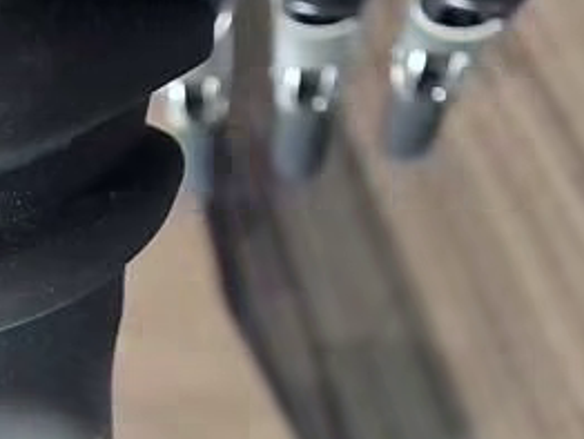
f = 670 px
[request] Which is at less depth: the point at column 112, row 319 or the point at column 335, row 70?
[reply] The point at column 112, row 319
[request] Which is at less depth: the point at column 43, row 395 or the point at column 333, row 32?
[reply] The point at column 43, row 395
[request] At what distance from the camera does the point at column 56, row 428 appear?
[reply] 7.0 cm
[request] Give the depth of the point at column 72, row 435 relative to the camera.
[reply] 7.2 cm
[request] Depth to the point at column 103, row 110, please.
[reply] 5.7 cm
